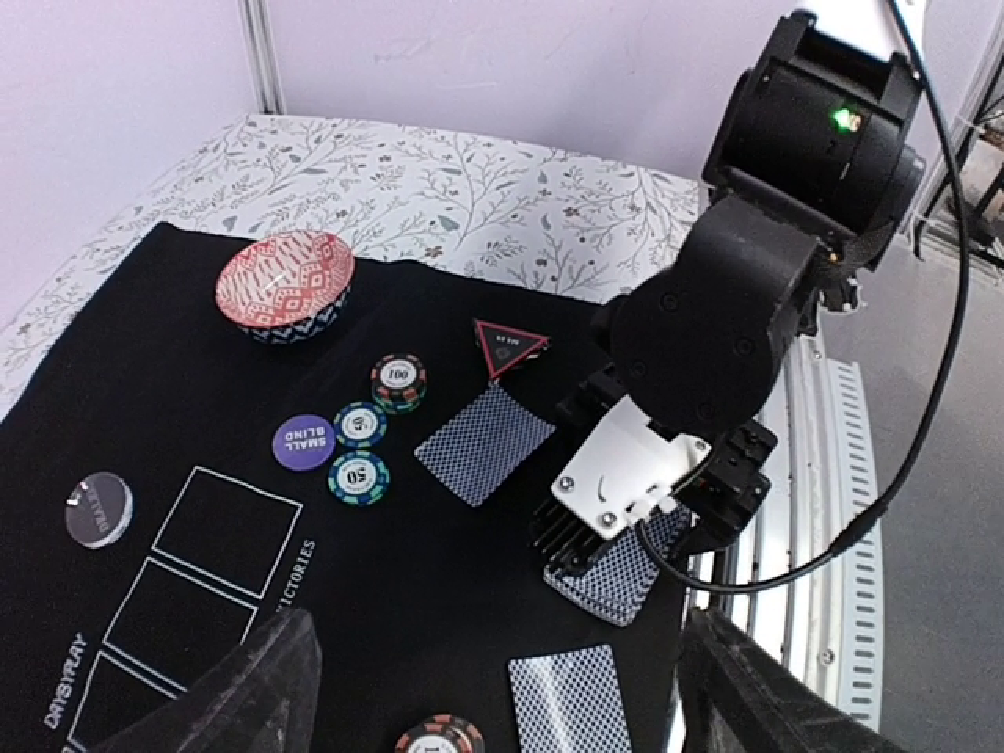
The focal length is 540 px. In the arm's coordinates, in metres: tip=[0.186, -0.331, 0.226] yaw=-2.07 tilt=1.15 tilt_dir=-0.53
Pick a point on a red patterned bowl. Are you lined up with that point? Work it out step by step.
Red patterned bowl: at (284, 289)
Where the gripper would land if it went straight down: (481, 711)
Error right in the picture ≈ -0.181 m
Error up in the picture ≈ 0.324 m
Picture right, in the arm's axes = (cos(yaw), sin(yaw)) = (cos(-2.07), sin(-2.07)) = (-0.479, -0.878)
Picture up, in the arm's axes = (-sin(yaw), cos(yaw)) = (0.878, -0.479)
Move = error right × picture right + error up × picture up = -0.181 × (-0.479, -0.878) + 0.324 × (0.878, -0.479) = (0.371, 0.004) m
Goal = tip + move = (0.186, -0.331) + (0.371, 0.004) = (0.557, -0.327) m
Length of the move = √(0.371² + 0.004²) = 0.371 m
Lined up (within 0.02 m)? 0.371 ≥ 0.02, so no
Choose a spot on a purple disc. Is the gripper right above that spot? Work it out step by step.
Purple disc: at (305, 440)
Where the gripper would land if it went straight down: (481, 711)
Error right in the picture ≈ -0.128 m
Error up in the picture ≈ 0.177 m
Picture right, in the arm's axes = (cos(yaw), sin(yaw)) = (cos(-2.07), sin(-2.07)) = (-0.479, -0.878)
Picture up, in the arm's axes = (-sin(yaw), cos(yaw)) = (0.878, -0.479)
Move = error right × picture right + error up × picture up = -0.128 × (-0.479, -0.878) + 0.177 × (0.878, -0.479) = (0.217, 0.028) m
Goal = tip + move = (0.186, -0.331) + (0.217, 0.028) = (0.403, -0.303) m
Length of the move = √(0.217² + 0.028²) = 0.219 m
Lined up (within 0.02 m)? 0.219 ≥ 0.02, so no
